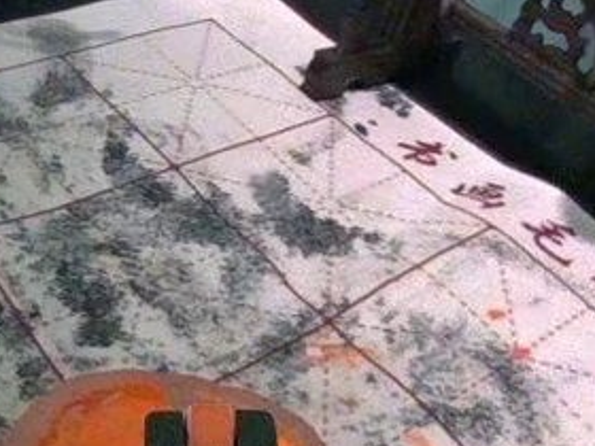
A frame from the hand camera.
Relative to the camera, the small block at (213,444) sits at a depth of 15.6 centimeters.
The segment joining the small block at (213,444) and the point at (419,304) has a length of 19.0 centimeters.
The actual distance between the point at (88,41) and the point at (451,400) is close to 25.6 centimeters.
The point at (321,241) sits 35.4 centimeters from the camera.
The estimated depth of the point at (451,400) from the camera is 30.5 centimeters.
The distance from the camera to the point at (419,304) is 33.5 centimeters.
